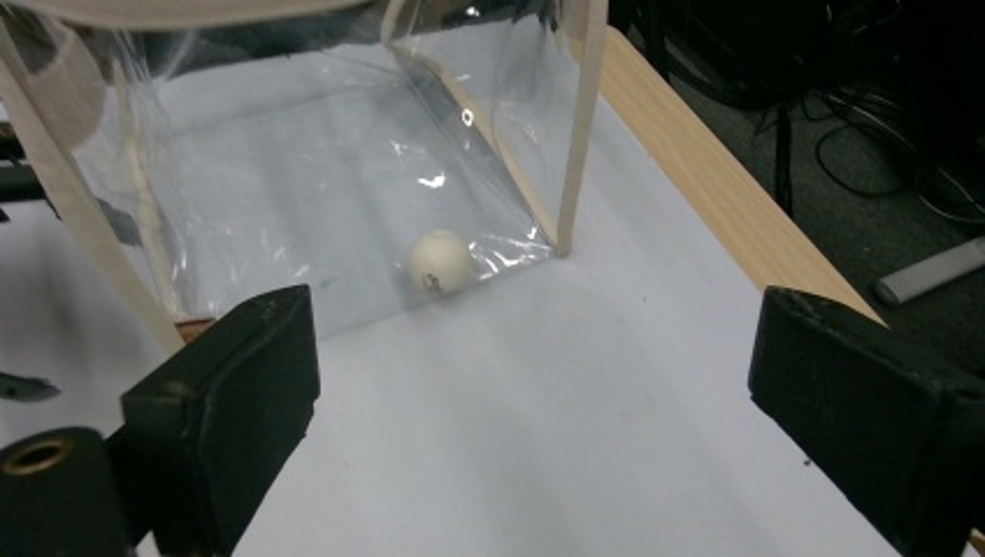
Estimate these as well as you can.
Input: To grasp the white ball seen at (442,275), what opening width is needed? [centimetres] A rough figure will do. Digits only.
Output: 4
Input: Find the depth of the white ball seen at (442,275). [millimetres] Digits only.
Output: 326
